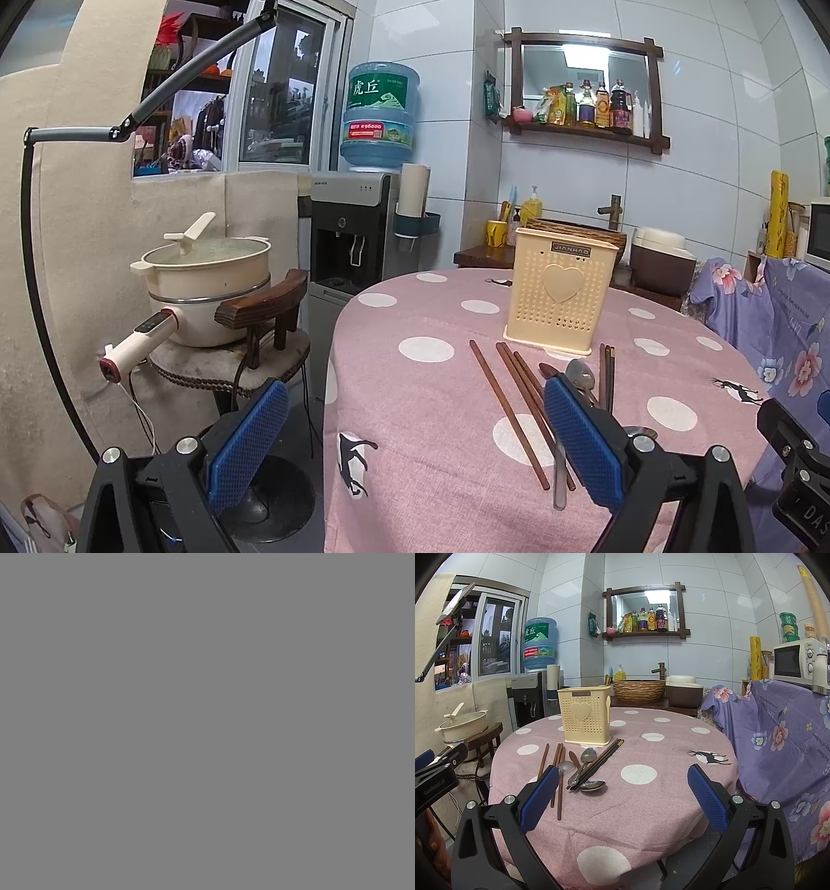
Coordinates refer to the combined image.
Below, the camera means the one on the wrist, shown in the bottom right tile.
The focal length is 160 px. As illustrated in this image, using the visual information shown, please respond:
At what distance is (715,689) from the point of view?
854mm

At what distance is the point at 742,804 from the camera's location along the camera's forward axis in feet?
0.18

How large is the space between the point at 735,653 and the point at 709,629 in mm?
318

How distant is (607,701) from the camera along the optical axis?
1.384 ft

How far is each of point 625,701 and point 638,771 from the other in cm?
78.7

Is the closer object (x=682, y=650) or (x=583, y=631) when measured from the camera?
(x=583, y=631)

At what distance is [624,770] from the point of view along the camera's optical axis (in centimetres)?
31.9

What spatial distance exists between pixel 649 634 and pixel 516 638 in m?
1.14

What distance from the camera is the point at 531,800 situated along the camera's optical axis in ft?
0.22

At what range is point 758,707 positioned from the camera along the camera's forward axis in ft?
2.51

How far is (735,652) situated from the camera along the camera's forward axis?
1045 mm

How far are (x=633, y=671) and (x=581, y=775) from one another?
1239mm

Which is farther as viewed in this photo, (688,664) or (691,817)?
(688,664)

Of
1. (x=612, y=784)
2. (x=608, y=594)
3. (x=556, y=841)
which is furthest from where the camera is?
(x=608, y=594)

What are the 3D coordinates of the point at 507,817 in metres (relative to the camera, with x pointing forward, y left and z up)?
(0.048, 0.052, -0.044)

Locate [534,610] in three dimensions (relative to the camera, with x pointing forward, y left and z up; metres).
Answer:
(1.041, 0.812, 1.019)

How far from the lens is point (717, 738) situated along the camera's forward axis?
1.464ft
